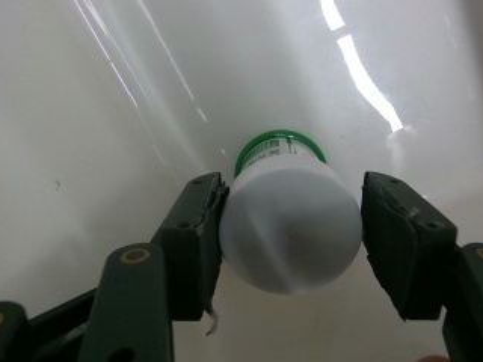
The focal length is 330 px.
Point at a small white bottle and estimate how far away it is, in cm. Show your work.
Position in the image: (290, 231)
Opposite edges: (228, 197), (361, 233)
Size in pixels = √((361 - 228)² + (233 - 197)²) = 138 px
Real size ≈ 3.6 cm
Depth = focal length · real size / size in pixels = 330 · 3.6 / 138 = 8.6 cm
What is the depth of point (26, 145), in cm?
14.0
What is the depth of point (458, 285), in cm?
6.5
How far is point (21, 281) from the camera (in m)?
0.16
